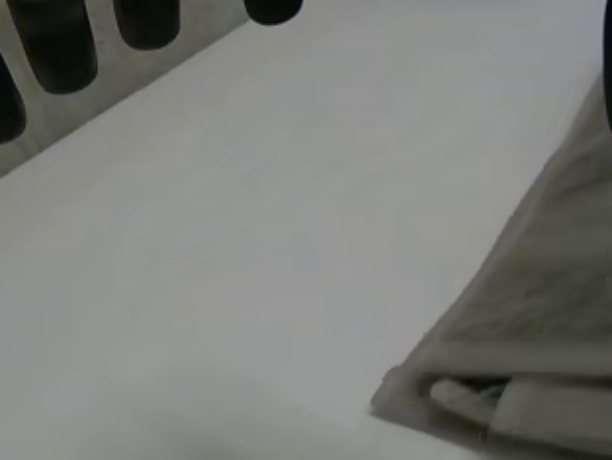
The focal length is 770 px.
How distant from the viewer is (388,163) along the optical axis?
42.8 centimetres

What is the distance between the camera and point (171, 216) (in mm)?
477

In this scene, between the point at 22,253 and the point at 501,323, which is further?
the point at 22,253

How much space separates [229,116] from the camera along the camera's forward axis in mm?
595

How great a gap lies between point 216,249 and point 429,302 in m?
0.15

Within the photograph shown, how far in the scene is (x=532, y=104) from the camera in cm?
42.4

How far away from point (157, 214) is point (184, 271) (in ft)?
0.29

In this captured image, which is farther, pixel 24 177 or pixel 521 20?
pixel 24 177

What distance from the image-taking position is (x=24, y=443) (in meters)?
0.33

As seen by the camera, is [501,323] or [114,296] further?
[114,296]

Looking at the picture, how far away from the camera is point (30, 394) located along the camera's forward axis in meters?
0.36

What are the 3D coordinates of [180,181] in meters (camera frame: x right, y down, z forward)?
(-0.084, -0.032, 0.519)

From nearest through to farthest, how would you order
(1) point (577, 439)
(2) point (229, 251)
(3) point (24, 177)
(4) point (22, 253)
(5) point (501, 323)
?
(1) point (577, 439) → (5) point (501, 323) → (2) point (229, 251) → (4) point (22, 253) → (3) point (24, 177)

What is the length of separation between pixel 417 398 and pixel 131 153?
15.88 inches

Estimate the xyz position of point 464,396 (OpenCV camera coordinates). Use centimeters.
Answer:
(5.3, 5.6, 25.4)

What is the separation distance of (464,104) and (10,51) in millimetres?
434

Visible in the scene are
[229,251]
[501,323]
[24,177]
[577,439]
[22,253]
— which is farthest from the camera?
[24,177]

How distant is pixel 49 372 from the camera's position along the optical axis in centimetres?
37.0

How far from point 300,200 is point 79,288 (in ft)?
0.45

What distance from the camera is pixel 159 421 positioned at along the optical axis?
0.31 metres

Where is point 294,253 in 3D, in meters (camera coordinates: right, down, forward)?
(-0.006, 0.012, 0.383)

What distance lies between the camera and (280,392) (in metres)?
0.30

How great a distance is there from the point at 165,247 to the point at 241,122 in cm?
16.0
